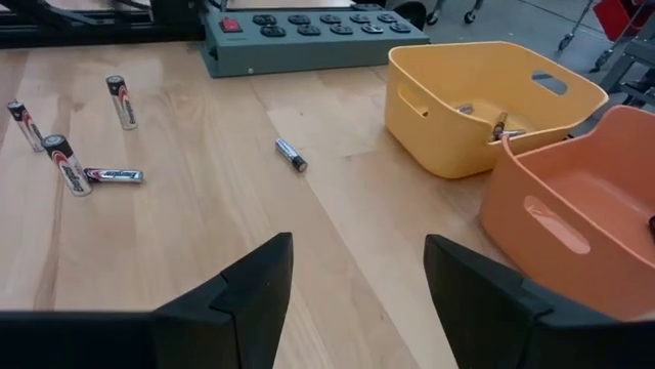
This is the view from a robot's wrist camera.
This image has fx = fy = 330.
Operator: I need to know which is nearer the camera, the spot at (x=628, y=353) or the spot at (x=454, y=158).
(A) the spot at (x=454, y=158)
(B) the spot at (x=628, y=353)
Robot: (B)
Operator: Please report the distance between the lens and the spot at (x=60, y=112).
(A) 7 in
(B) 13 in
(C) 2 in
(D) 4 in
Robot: (B)
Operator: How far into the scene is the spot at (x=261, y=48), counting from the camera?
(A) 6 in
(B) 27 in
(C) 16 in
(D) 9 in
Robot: (C)
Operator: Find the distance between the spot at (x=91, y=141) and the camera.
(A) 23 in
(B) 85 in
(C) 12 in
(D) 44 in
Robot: (C)
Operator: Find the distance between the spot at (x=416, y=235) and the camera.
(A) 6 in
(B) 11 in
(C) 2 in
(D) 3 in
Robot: (B)
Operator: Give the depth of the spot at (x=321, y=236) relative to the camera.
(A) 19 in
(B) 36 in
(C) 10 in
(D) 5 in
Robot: (C)
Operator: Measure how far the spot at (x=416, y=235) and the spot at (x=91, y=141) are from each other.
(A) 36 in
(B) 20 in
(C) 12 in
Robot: (C)
